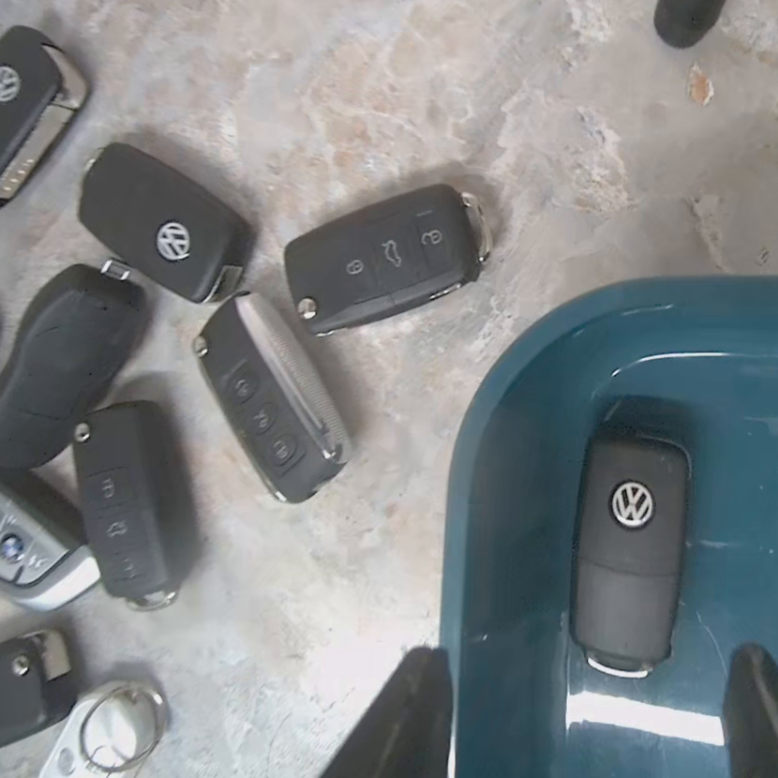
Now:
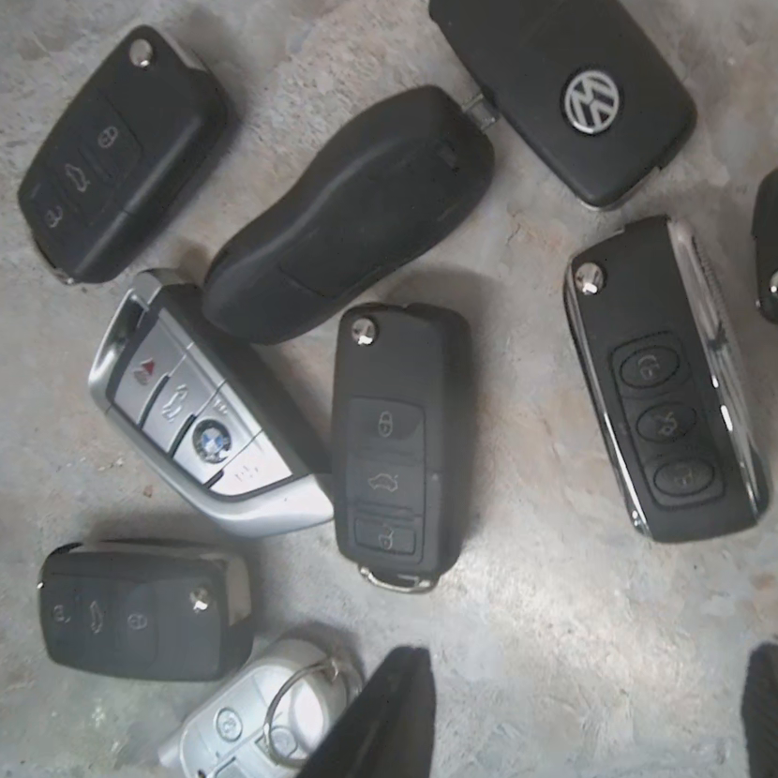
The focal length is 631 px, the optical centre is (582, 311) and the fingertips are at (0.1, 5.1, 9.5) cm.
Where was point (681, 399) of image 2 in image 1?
[265, 400]
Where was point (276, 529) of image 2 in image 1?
[68, 596]
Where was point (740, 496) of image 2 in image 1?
[315, 450]
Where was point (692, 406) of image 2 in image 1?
[271, 402]
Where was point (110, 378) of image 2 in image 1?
out of view
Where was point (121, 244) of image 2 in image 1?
out of view
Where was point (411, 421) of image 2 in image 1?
[123, 479]
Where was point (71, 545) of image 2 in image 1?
out of view
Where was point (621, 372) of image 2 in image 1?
[231, 397]
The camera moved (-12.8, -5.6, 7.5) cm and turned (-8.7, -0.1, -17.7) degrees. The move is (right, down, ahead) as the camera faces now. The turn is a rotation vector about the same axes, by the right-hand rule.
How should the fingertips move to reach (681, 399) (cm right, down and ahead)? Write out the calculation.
Same point in image 1: (265, 400)
Lens distortion: small
Corrected for the turn = (265, 400) rotated by (8.7, 0.1, 17.7) degrees = (268, 205)
Shift in x = 268 - 681 = -413 px
Pixels from centre = 268 - 582 = -314 px
Depth = (focal length * move right - pixels from centre * move ahead) / shift = (631 * (-12.8) - (-314) * 7.5) / (-413) = (-8076.8 - (-2355)) / (-413) = -5721.8 / (-413) = 13.9 cm
Right of the camera = (x - centre x) * depth / focal length = (681 - 582) * 13.9 / 631 = 2.2 cm
Down from the camera = (y - centre y) * depth / focal length = (399 - 311) * 13.9 / 631 = 1.9 cm
From the fingertips = (right, down, depth) - fingertips = (2.2, 1.9, 13.9) - (0.1, 5.1, 9.5) = (2.1, -3.2, 4.4) cm
Between the fingers? no
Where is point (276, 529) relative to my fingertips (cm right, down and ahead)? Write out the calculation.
Same point in image 1: (68, 596)
Lens distortion: small
Corrected for the turn = (68, 596) rotated by (8.7, 0.1, 17.7) degrees = (42, 329)
Shift in x = 42 - 276 = -234 px
Pixels from centre = 42 - 582 = -540 px
Depth = (focal length * move right - pixels from centre * move ahead) / shift = (631 * (-12.8) - (-540) * 7.5) / (-234) = (-8076.8 - (-4050)) / (-234) = -4026.8 / (-234) = 17.2 cm
Right of the camera: about -8.3 cm
Down from the camera: about 5.5 cm
From the fingertips = (right, down, depth) - fingertips = (-8.3, 5.5, 17.2) - (0.1, 5.1, 9.5) = (-8.4, 0.4, 7.7) cm
Between the fingers? no
